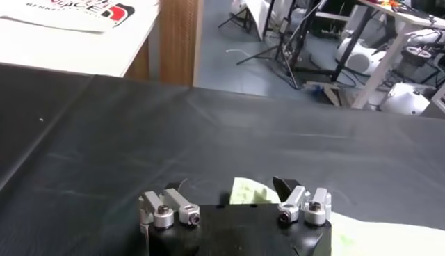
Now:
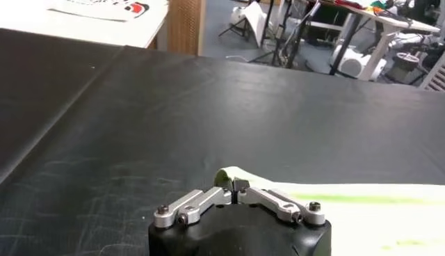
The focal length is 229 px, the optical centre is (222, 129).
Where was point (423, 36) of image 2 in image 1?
[440, 32]
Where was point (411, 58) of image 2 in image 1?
[421, 53]
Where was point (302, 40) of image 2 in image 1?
[307, 32]
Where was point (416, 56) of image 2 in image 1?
[428, 51]
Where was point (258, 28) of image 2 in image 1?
[260, 18]
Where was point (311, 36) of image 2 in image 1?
[315, 27]
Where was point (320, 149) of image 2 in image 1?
out of view
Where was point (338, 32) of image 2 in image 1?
[345, 22]
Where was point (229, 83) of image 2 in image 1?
[234, 135]
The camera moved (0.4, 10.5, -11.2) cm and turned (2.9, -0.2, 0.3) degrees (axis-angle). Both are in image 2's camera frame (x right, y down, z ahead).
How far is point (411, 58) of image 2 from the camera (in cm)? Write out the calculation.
Same point in image 1: (421, 53)
Lens distortion: small
With the camera's turn undone = (421, 53) rotated by (-2.9, 0.2, -0.3) degrees = (419, 64)
Parallax in x = 419 - 411 = 8 px, too small to triangulate
Depth: about 264.9 cm
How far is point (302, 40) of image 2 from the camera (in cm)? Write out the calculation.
Same point in image 1: (307, 32)
Lens distortion: small
With the camera's turn undone = (307, 32) rotated by (-2.9, 0.2, -0.3) degrees = (306, 45)
Parallax in y = 45 - 40 = 5 px, too small to triangulate
Depth: about 354.7 cm
